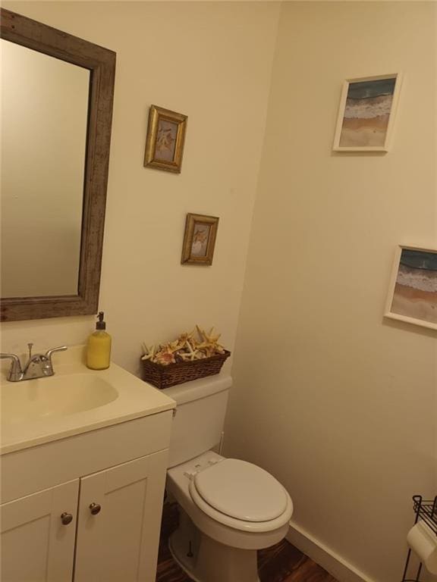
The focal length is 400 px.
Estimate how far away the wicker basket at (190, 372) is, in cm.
165.7
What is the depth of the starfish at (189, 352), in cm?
171.9
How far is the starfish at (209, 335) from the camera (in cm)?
188.5
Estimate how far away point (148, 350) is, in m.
1.669
